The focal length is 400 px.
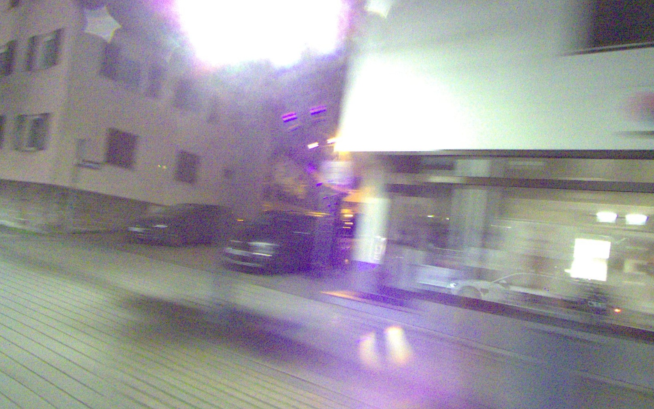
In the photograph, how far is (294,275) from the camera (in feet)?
33.5

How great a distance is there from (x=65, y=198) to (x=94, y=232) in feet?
4.91

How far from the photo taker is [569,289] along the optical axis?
19.1 ft

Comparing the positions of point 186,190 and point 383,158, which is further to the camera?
point 186,190

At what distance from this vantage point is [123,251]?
11.6 meters

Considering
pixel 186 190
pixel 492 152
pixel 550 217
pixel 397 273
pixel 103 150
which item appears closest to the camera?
pixel 492 152

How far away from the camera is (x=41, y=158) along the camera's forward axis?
47.0 ft

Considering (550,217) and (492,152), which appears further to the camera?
(550,217)

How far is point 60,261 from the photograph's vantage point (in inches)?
353

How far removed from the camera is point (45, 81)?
14.8m

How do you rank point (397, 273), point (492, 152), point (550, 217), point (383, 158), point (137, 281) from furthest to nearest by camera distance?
point (550, 217) → point (397, 273) → point (383, 158) → point (137, 281) → point (492, 152)

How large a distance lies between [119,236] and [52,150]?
3427 mm

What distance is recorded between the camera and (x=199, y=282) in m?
8.43

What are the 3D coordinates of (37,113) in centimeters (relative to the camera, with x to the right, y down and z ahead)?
(-1025, -309, 1483)

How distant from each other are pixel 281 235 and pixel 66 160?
8900 mm

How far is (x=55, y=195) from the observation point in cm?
1369

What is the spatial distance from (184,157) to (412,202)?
11504mm

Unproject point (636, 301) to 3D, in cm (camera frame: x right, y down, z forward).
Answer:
(426, 128, 535)

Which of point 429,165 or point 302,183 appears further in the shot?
point 302,183

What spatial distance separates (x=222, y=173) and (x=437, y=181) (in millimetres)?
14822

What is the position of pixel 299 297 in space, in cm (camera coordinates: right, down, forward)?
(-54, 178, 794)

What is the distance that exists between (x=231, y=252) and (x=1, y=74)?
1841 cm

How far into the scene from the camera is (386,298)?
26.8 ft
